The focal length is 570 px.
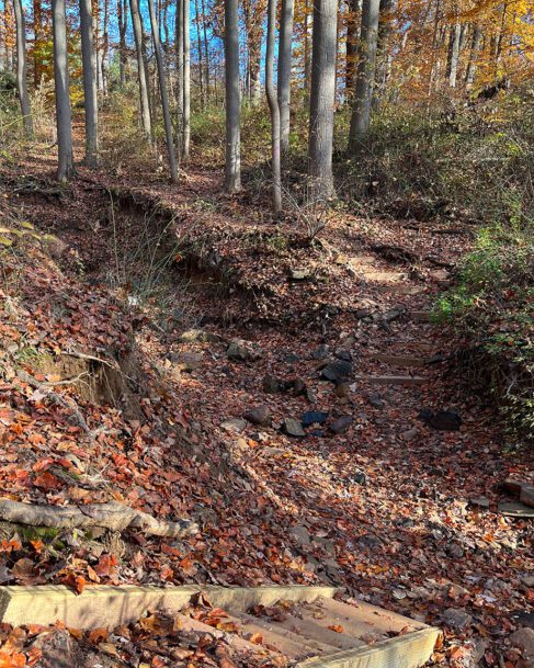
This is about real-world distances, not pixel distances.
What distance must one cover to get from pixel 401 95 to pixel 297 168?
11.9 ft

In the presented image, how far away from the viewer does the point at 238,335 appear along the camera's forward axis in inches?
423

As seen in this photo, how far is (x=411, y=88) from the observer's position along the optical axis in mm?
15736

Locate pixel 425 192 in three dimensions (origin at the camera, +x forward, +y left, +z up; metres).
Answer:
(13.65, -3.78, 3.35)

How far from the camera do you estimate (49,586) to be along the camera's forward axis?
2.29 m

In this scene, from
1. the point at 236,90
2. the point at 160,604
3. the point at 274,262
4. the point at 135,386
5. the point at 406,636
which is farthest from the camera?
the point at 236,90

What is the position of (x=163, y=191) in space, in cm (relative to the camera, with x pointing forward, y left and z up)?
(1590, 287, 396)

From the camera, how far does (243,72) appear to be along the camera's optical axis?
106 feet

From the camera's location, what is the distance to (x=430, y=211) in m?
13.2

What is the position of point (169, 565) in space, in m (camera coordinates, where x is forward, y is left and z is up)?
(3.17, 0.56, -1.32)

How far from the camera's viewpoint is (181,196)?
1511cm

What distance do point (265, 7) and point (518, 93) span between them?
1828 centimetres

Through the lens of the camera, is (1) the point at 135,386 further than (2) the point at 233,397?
No

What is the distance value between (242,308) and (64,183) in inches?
328

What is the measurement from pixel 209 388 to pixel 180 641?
617 centimetres

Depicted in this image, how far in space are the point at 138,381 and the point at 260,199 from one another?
9.40 m

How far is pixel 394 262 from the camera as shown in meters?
11.5

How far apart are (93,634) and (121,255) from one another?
1209 cm

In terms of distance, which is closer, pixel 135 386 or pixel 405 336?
pixel 135 386

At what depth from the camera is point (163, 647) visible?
2.30 m

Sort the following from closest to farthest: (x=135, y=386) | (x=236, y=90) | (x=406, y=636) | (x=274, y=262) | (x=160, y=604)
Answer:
(x=160, y=604), (x=406, y=636), (x=135, y=386), (x=274, y=262), (x=236, y=90)

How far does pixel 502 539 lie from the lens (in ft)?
17.5
